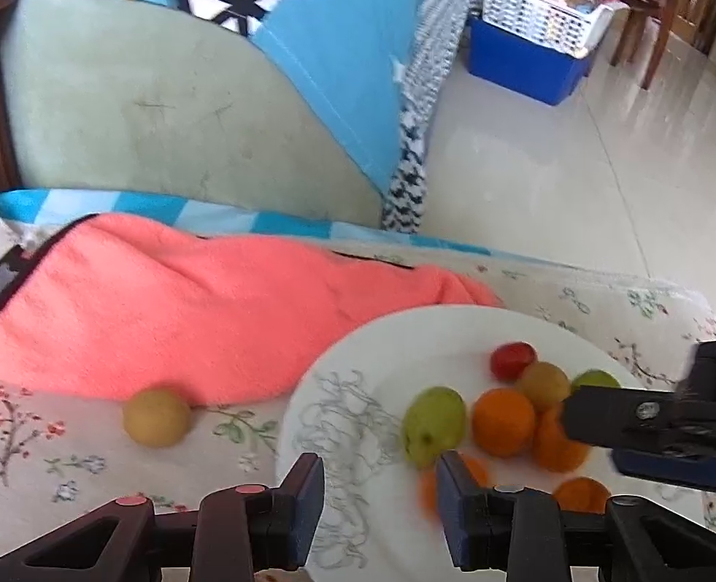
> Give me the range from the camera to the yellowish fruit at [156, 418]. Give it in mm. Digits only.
222
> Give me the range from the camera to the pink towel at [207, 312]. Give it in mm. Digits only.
264
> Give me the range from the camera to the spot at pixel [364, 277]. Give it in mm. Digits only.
310
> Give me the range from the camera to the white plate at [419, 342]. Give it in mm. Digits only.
281
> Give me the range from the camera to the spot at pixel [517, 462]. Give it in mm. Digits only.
236
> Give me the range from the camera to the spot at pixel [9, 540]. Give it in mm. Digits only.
179
